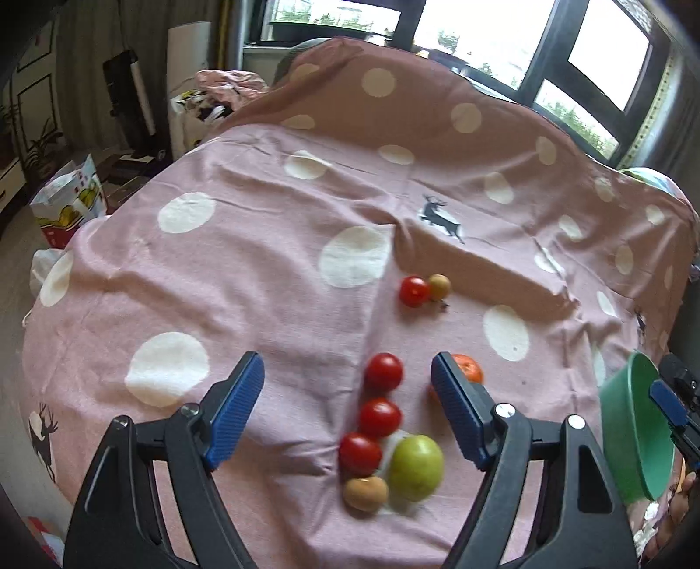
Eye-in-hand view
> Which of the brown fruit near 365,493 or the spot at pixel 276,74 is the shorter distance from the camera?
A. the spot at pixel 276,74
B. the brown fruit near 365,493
B
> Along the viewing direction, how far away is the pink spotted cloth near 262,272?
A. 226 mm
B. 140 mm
A
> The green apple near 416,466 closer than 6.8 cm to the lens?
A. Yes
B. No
B
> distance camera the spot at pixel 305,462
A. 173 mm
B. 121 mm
B
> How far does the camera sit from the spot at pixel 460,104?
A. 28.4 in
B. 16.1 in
B
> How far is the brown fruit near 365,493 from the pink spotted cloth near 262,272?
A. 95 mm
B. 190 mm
B
